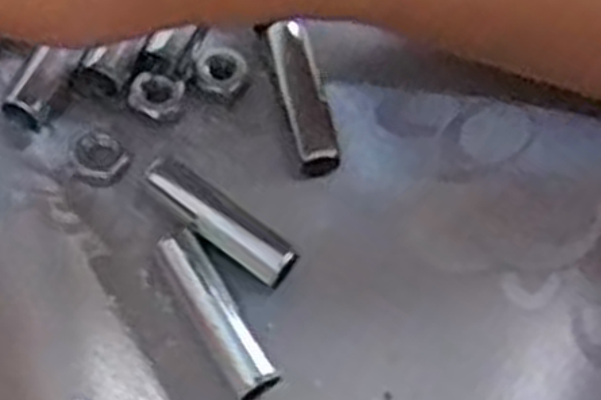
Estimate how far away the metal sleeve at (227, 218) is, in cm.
24.1
